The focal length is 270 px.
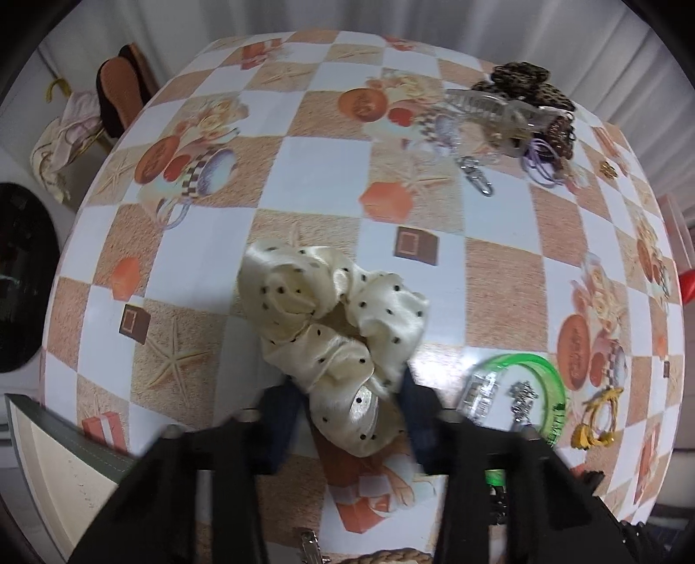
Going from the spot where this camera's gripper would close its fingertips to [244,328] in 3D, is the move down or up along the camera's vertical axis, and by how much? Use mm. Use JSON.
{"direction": "up", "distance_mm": 18}

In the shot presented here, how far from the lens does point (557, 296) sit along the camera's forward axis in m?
0.143

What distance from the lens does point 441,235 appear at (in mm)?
149

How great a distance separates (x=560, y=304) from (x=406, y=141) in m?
0.159

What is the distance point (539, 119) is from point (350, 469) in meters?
0.314

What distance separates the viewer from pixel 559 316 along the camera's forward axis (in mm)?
140

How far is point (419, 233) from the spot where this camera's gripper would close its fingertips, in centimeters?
8.4

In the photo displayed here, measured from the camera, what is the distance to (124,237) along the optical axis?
0.138 m

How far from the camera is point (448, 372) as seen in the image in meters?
0.130

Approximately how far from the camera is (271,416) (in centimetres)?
8.1

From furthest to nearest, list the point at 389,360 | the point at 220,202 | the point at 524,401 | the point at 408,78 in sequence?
the point at 408,78, the point at 220,202, the point at 524,401, the point at 389,360

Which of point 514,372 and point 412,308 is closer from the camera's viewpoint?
point 412,308

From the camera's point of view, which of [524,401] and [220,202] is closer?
[524,401]

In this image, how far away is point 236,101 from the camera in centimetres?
17.6

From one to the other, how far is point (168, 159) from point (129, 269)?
0.094 meters

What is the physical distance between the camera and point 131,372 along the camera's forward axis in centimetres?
11.8

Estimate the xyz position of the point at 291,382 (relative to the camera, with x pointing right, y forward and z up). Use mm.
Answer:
(-24, 105, -36)

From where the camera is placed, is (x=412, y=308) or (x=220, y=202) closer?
(x=412, y=308)

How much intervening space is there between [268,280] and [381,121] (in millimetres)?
161

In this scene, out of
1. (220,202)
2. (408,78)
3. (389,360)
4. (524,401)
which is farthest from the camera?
(408,78)

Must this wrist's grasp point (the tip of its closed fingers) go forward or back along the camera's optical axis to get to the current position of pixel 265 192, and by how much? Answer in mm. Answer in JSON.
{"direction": "forward", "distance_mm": 21}

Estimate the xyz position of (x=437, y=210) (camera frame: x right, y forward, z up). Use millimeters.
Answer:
(54, 153, 53)

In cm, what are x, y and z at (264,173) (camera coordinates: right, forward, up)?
(-5.6, 15.5, 8.0)

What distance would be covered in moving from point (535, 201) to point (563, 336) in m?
0.103

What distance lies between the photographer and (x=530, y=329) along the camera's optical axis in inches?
5.39

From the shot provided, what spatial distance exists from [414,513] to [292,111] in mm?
286

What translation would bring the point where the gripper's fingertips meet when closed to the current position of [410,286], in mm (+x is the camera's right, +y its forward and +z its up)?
(32, 10, 40)
